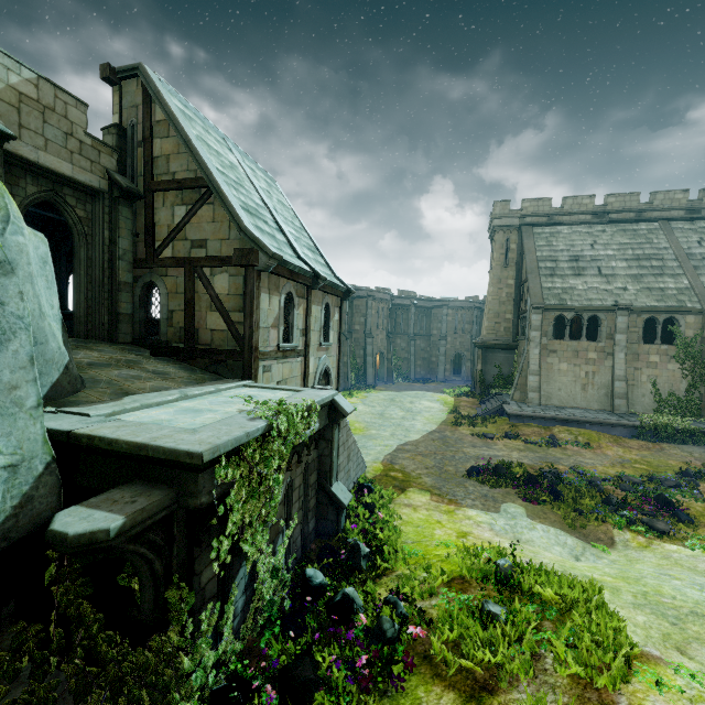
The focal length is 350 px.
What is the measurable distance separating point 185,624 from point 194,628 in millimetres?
141

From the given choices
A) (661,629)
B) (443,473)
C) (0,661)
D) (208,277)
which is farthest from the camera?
(443,473)

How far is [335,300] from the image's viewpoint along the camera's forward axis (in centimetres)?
1753

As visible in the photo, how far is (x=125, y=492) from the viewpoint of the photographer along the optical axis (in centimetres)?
447

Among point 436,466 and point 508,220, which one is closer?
point 436,466

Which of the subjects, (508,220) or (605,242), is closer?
(605,242)

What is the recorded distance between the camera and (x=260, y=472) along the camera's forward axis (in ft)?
19.3

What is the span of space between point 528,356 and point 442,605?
21.1 metres

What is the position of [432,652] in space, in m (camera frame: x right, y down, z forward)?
(1.20, 4.51, 5.29)

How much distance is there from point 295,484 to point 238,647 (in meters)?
3.00

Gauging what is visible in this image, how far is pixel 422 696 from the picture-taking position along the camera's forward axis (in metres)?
4.81

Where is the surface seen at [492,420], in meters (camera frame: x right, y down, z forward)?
(8.68, 4.19, 21.78)

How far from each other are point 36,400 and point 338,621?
5.73m

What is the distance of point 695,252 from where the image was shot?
24.0 m

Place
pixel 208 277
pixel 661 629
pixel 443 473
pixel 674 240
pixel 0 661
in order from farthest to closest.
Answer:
1. pixel 674 240
2. pixel 443 473
3. pixel 208 277
4. pixel 661 629
5. pixel 0 661

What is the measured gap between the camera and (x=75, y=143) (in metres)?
9.96

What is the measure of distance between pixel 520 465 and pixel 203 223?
1507 cm

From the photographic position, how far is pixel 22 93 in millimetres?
8711

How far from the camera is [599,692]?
14.5ft

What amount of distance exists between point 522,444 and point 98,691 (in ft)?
60.4

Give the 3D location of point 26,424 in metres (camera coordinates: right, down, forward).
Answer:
(-4.12, 0.91, 4.46)

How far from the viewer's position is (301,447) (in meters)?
8.20

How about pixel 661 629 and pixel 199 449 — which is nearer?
pixel 199 449
